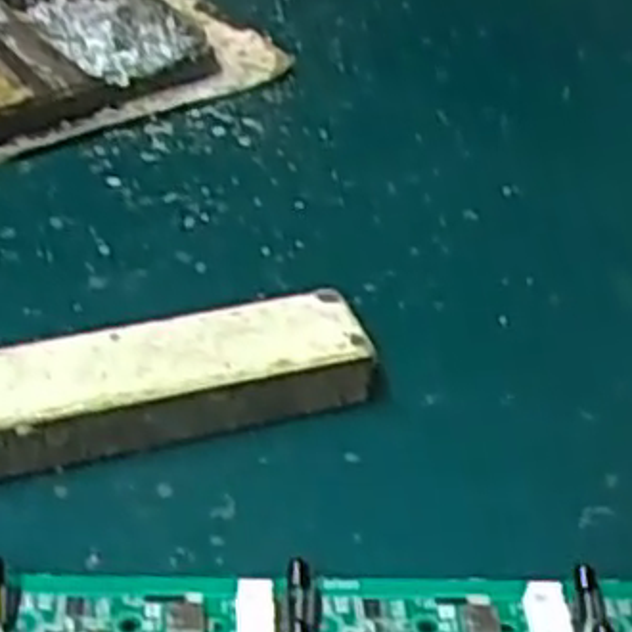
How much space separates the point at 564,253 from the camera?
37.4cm

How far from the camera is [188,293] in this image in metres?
0.35

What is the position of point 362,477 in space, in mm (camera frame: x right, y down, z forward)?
(12, 40, 298)

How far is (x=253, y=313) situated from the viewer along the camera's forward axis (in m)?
0.31

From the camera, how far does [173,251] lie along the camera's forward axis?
359mm

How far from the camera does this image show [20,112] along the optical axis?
383 mm

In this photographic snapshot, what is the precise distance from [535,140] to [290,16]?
110mm

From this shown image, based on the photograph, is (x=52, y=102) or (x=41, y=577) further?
(x=52, y=102)

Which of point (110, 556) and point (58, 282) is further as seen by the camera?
point (58, 282)

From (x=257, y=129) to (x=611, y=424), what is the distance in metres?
0.16

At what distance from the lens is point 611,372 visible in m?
0.34

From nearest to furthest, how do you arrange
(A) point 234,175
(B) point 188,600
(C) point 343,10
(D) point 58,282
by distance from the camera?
1. (B) point 188,600
2. (D) point 58,282
3. (A) point 234,175
4. (C) point 343,10

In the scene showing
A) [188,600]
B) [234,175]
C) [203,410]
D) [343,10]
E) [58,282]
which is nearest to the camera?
[188,600]

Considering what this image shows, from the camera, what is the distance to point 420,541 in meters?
0.28

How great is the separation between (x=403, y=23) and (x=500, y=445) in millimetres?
225

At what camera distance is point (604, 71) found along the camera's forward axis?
0.47m

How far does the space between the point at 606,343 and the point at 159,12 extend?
0.647 feet

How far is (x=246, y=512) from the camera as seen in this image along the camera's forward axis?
28.4cm

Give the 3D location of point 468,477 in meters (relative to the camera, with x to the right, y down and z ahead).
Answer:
(0.038, 0.040, 0.303)

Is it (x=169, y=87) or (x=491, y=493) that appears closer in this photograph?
(x=491, y=493)

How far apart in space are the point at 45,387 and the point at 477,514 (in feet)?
0.35

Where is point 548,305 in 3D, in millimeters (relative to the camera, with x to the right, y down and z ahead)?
(67, -3, 356)

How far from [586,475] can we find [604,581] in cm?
3.7
